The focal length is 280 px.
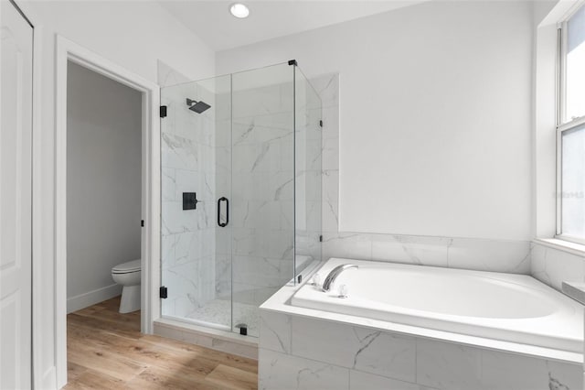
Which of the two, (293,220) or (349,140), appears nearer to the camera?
(293,220)

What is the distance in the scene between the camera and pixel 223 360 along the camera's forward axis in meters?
1.90

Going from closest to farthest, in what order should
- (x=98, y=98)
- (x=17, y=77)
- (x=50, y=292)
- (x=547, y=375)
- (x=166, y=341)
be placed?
1. (x=547, y=375)
2. (x=17, y=77)
3. (x=50, y=292)
4. (x=166, y=341)
5. (x=98, y=98)

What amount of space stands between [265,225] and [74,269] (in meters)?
2.08

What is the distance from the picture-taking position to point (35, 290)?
144cm

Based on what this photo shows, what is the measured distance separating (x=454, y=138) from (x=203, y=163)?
206 centimetres

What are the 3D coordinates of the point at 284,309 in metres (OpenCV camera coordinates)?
(-0.04, 0.61, 1.48)

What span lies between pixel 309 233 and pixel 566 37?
219 centimetres

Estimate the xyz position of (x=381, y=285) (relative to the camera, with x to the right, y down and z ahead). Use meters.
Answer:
(0.68, 0.68, 2.13)

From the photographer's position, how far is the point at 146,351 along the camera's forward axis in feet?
6.56

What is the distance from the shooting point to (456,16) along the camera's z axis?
218 centimetres

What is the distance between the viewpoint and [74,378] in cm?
170

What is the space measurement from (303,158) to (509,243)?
64.5 inches

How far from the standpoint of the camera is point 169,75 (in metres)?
2.43

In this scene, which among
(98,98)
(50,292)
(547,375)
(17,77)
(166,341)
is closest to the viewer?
(547,375)

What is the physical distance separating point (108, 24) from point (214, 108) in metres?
0.87

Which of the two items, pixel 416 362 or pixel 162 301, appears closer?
pixel 416 362

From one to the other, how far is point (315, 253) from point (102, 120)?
2.68 metres

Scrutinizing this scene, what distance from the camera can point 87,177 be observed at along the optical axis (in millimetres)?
2904

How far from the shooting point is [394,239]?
2342mm

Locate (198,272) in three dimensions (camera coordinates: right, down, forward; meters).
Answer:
(-0.84, 0.69, 2.51)

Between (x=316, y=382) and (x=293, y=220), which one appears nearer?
(x=316, y=382)

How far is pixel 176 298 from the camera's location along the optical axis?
2.40m
